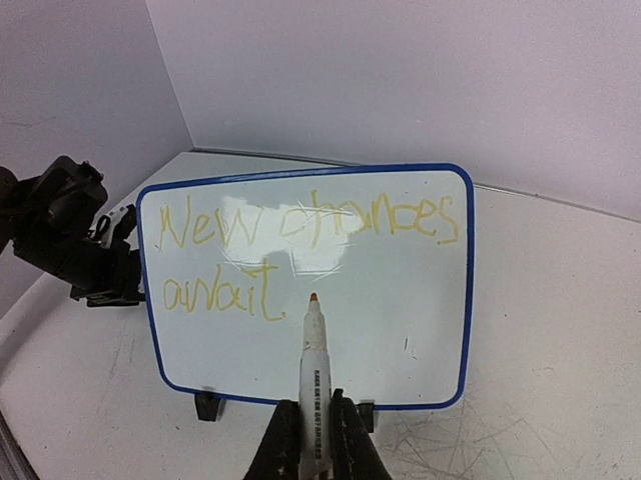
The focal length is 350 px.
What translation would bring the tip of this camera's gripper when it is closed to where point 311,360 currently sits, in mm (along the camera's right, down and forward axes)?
(-3, -17, 1)

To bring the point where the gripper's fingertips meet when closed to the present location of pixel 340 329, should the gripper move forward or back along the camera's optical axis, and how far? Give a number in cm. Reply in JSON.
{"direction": "forward", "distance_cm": 18.2}

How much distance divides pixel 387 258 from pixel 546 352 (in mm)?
229

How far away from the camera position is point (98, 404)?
1.121ft

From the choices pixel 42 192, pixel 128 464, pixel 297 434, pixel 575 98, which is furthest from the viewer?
pixel 575 98

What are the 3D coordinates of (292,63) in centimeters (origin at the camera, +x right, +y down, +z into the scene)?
(-3.8, -33.7, 59.7)

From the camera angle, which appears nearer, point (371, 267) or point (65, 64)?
point (371, 267)

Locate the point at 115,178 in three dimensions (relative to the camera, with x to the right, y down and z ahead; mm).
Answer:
(-468, -148, 720)

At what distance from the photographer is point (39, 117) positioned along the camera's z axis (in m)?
0.514

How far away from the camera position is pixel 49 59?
49.1 cm

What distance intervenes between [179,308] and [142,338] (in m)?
0.165

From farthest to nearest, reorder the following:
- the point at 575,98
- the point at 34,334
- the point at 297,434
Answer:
the point at 34,334
the point at 575,98
the point at 297,434

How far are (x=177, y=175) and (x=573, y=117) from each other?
2.610 ft

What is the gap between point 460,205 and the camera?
0.802 feet

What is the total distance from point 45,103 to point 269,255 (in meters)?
0.634

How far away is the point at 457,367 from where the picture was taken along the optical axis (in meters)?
0.258

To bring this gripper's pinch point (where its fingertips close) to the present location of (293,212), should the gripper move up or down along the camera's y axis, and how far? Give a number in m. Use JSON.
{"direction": "up", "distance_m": 0.073}

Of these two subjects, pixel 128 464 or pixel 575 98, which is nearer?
pixel 128 464

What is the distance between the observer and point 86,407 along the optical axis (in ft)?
1.112

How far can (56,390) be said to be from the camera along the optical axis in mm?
360

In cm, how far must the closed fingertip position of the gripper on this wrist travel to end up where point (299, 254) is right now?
18.6

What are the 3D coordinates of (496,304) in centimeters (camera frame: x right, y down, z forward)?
(21.7, 7.6, 36.6)

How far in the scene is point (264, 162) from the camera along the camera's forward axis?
2.351 feet

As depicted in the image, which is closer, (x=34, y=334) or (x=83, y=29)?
(x=34, y=334)

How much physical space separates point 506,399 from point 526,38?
0.469 meters

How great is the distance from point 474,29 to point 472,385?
0.474 m

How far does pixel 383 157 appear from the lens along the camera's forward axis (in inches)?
25.26
